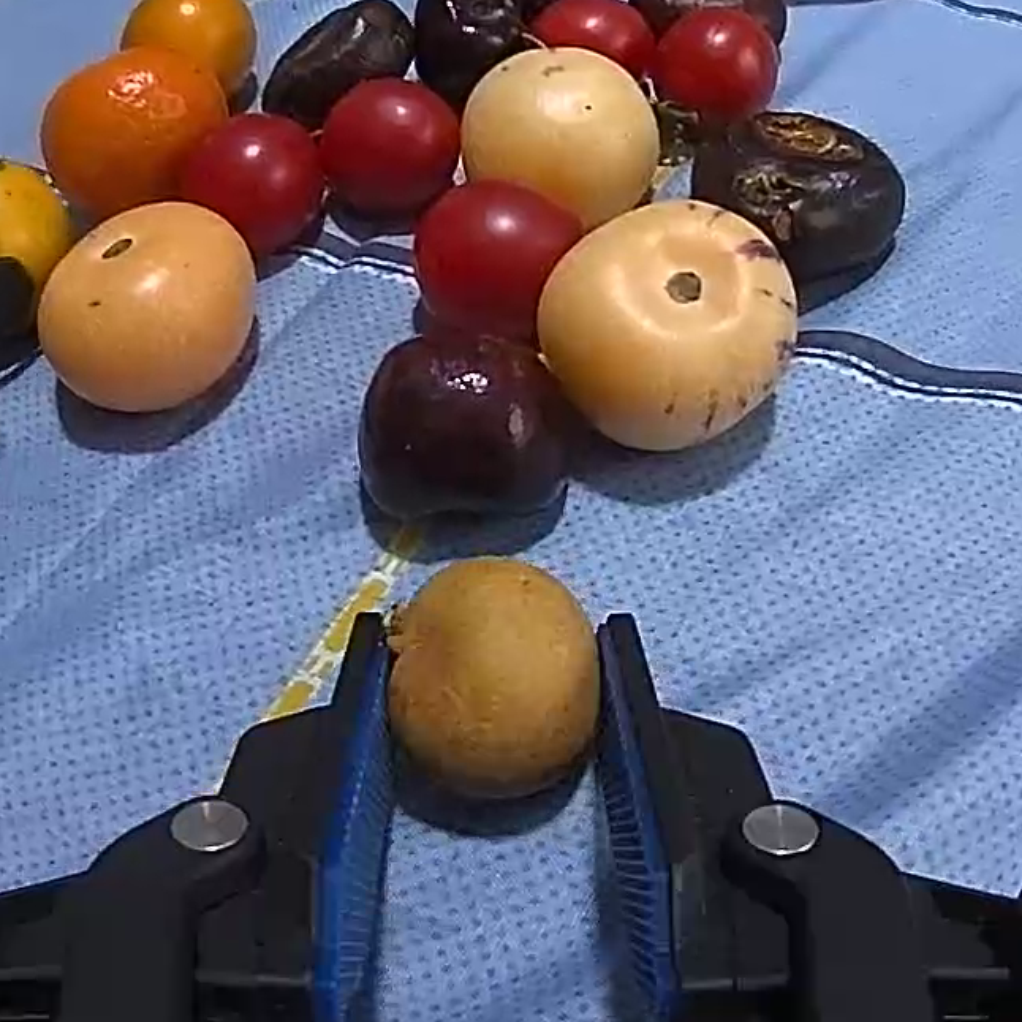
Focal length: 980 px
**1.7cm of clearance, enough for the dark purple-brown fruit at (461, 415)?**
No.

